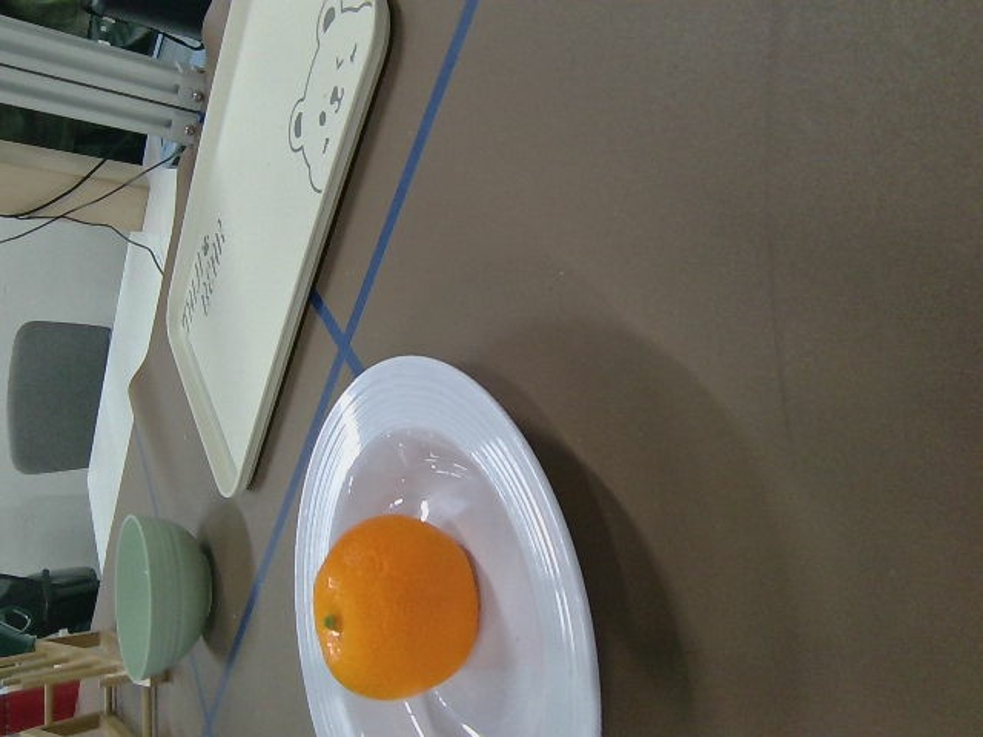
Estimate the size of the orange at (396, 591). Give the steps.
Actual size: about 7.1 cm
Endpoints: (396, 516), (396, 697)
Size in the image = 697 - 516 = 181 px
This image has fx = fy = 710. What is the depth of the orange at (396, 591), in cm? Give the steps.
Distance from the camera = focal length * actual size / size in the image = 710 * 7.1 / 181 = 27.9 cm
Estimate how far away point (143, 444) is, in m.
0.811
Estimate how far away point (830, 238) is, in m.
0.194
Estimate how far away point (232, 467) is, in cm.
55.5
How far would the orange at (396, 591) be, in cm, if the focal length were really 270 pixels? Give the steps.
Distance from the camera = focal length * actual size / size in the image = 270 * 7.1 / 181 = 10.6 cm
